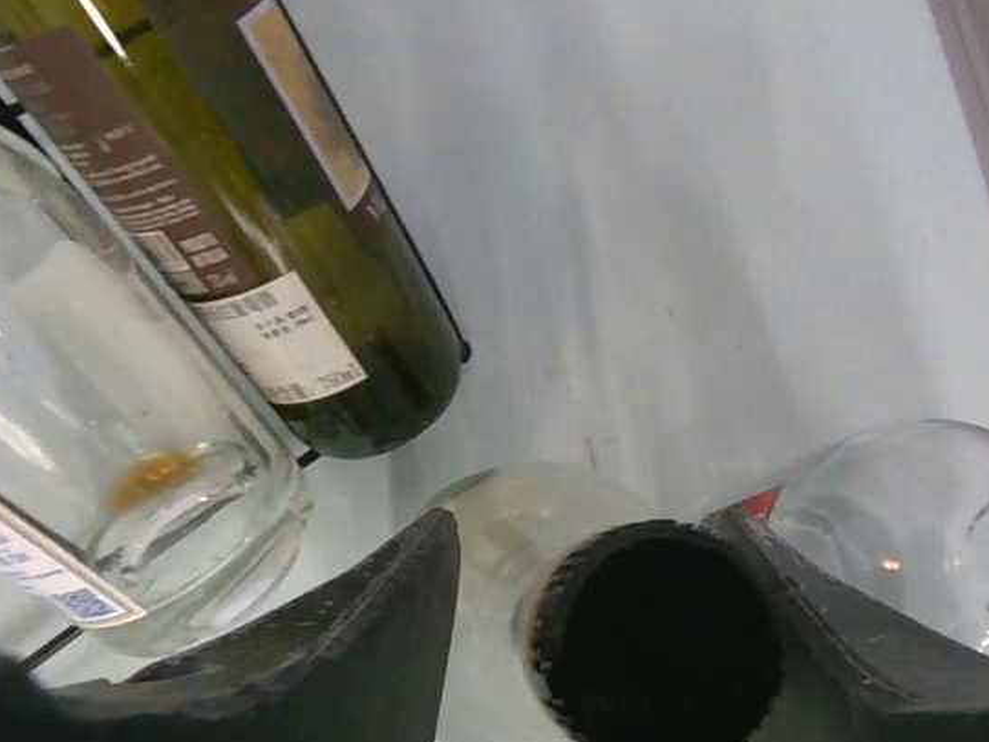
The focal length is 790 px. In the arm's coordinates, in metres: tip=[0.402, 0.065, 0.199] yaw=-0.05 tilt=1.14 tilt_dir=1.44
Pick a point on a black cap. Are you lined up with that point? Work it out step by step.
Black cap: pixel (653, 642)
Going straight down, the gripper lands at: (520, 588)
Offset right in the image ≈ -0.001 m
Offset up in the image ≈ -0.020 m
Image right, in the arm's axes = (cos(yaw), sin(yaw)) = (cos(-0.05), sin(-0.05)) = (0.999, -0.050)
Image up, in the arm's axes = (-sin(yaw), cos(yaw)) = (0.050, 0.999)
Move = offset right · image right + offset up · image up = -0.001 · (0.999, -0.050) + (-0.020) · (0.050, 0.999) = (-0.002, -0.020) m
Goal = tip + move = (0.402, 0.065) + (-0.002, -0.020) = (0.400, 0.045) m
Distance to move = √((-0.002)² + (-0.020)²) = 0.02010 m
Lined up (within 0.02 m)? 0.02010 ≥ 0.02, so no
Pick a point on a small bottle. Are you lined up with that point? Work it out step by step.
Small bottle: pixel (24, 401)
Going straight down, the gripper lands at: (520, 588)
Offset right in the image ≈ -0.141 m
Offset up in the image ≈ 0.043 m
Image right, in the arm's axes = (cos(yaw), sin(yaw)) = (cos(-0.05), sin(-0.05)) = (0.999, -0.050)
Image up, in the arm's axes = (-sin(yaw), cos(yaw)) = (0.050, 0.999)
Move = offset right · image right + offset up · image up = -0.141 · (0.999, -0.050) + 0.043 · (0.050, 0.999) = (-0.139, 0.050) m
Goal = tip + move = (0.402, 0.065) + (-0.139, 0.050) = (0.263, 0.115) m
Distance to move = √((-0.139)² + 0.050²) = 0.148 m
Lined up (within 0.02 m)? 0.148 ≥ 0.02, so no
